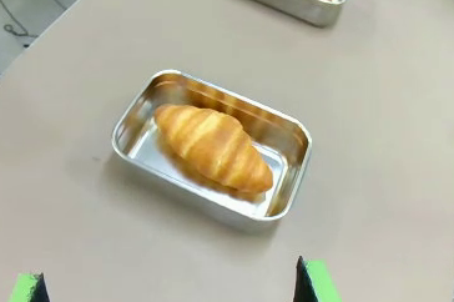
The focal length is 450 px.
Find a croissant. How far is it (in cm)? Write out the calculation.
Location: (205, 137)
Opposite edges: (166, 105), (269, 187)
Size in pixels = √((269 - 166)² + (187 - 105)²) = 132 px
Physical size ≈ 14.2 cm
Depth = focal length · physical size / size in pixels = 450 · 14.2 / 132 = 48.4 cm
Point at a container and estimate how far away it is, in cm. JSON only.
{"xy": [280, 137], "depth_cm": 48.0}
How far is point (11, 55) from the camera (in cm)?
174.7
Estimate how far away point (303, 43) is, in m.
0.61
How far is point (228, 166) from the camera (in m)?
0.45
